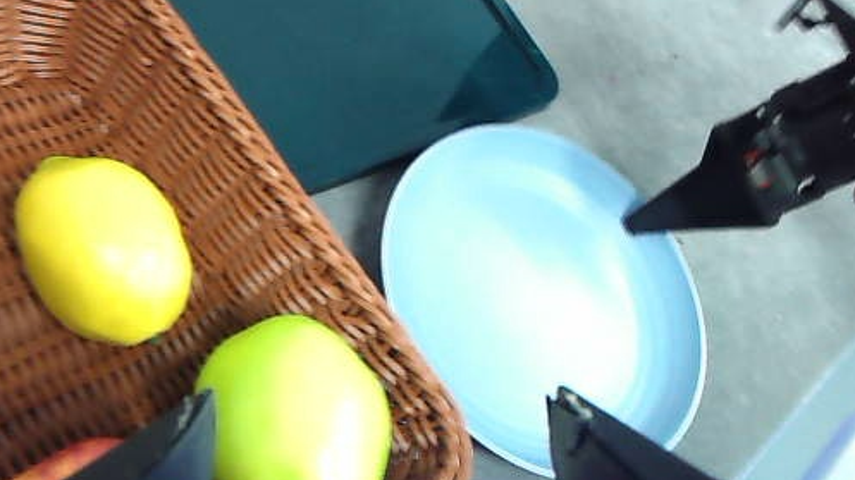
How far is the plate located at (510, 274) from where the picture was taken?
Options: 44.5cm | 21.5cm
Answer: 44.5cm
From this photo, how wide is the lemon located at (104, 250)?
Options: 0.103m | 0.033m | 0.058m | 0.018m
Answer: 0.058m
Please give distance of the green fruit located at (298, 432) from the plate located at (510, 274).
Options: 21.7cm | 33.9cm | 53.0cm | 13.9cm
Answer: 21.7cm
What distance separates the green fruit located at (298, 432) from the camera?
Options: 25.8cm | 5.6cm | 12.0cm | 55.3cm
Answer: 25.8cm
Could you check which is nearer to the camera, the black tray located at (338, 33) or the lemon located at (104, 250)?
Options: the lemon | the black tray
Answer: the lemon
